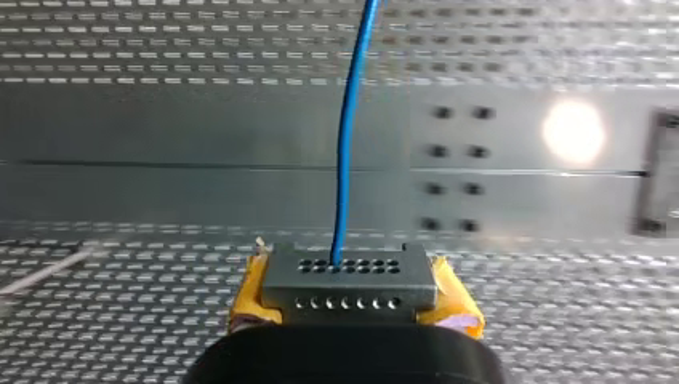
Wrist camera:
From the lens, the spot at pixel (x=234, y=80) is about 39.0 cm away.
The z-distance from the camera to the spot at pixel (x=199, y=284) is 42.8 cm.
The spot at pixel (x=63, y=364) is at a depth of 45.5 cm.
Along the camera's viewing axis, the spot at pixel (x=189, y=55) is 38.9 cm out.
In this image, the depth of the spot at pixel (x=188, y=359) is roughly 44.3 cm.
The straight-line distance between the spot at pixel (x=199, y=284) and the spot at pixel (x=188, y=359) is 7.4 cm.
